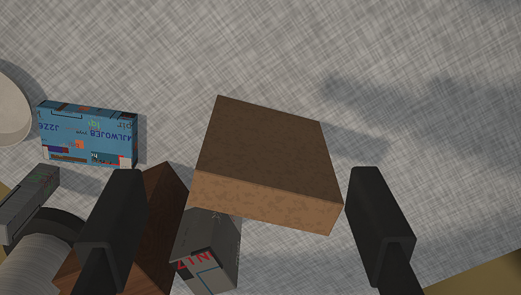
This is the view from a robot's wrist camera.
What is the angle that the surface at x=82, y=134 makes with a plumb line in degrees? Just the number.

90

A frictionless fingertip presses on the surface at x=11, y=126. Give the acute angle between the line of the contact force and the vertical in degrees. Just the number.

0

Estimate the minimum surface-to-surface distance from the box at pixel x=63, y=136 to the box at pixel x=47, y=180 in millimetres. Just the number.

17

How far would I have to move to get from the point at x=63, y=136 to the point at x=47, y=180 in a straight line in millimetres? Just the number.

47

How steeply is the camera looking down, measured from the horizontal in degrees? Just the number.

60

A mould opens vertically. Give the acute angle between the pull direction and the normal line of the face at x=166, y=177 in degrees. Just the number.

90

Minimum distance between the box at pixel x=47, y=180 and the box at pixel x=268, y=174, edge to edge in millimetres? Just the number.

152

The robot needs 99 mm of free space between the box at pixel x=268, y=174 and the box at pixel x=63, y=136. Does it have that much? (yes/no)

No.

